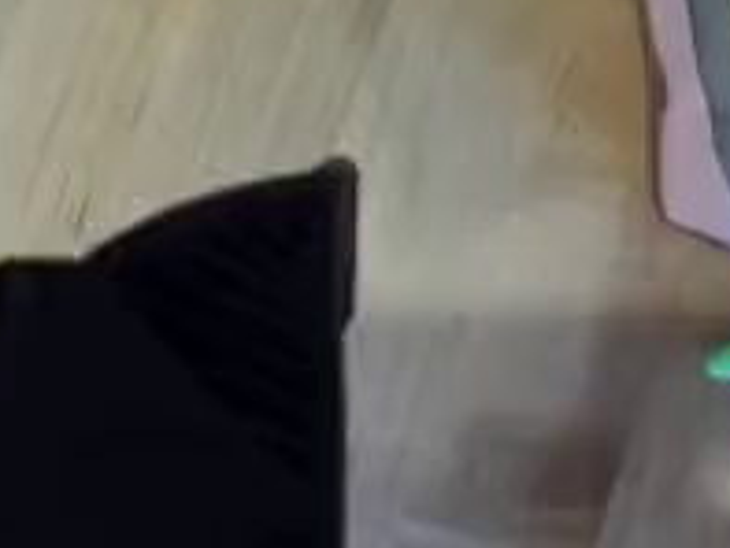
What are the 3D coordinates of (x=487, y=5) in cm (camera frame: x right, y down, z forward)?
(3.2, -7.0, 34.6)

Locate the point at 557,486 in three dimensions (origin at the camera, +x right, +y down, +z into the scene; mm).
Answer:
(46, 50, 329)

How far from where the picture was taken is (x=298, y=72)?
1.135ft

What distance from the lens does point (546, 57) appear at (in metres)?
0.343

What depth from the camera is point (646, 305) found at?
333 millimetres

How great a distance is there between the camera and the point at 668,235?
335 millimetres

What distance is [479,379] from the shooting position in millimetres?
333

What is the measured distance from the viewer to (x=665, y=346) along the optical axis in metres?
0.332

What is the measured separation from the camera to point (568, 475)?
0.329m

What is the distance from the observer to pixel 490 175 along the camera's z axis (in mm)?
340

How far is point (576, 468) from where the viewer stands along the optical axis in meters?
0.329

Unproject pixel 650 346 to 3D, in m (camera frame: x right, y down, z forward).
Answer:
(0.069, 0.017, 0.332)
